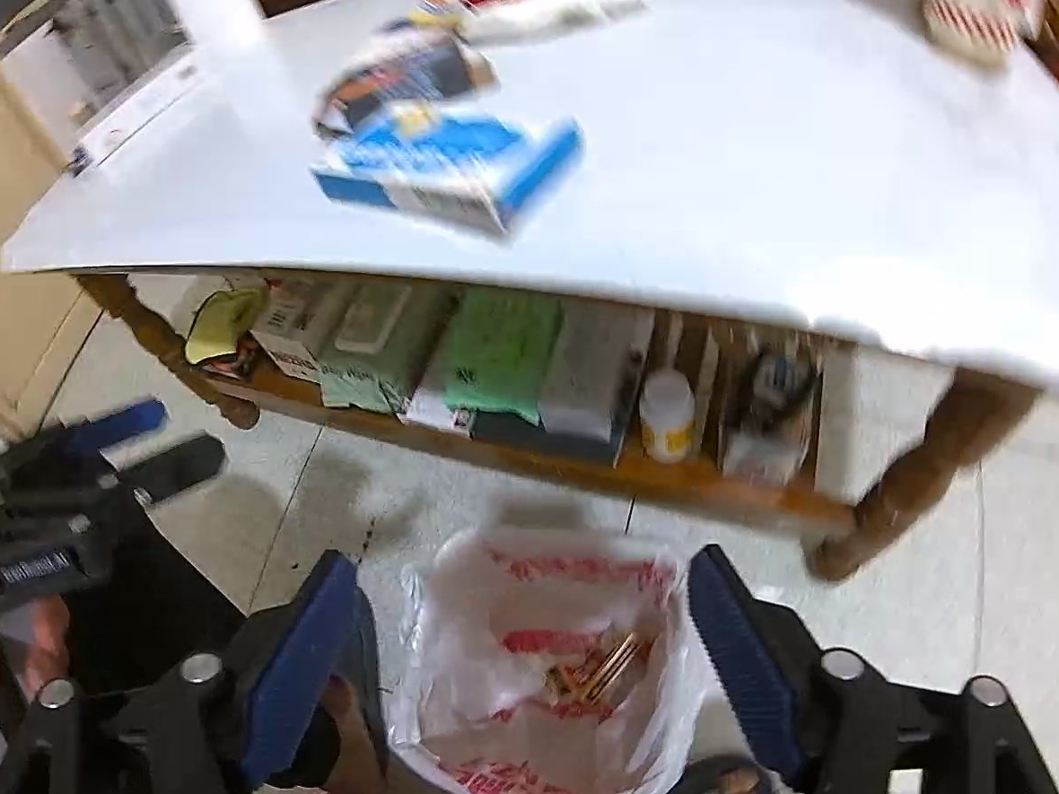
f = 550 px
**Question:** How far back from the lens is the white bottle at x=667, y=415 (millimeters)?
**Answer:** 448 millimeters

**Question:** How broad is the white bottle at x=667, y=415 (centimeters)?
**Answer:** 4.8 centimeters

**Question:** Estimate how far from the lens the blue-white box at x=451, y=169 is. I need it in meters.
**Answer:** 0.192 meters

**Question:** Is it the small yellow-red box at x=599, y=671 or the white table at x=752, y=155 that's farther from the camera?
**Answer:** the small yellow-red box

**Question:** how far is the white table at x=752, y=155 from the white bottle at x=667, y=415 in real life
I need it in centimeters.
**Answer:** 27.1 centimeters

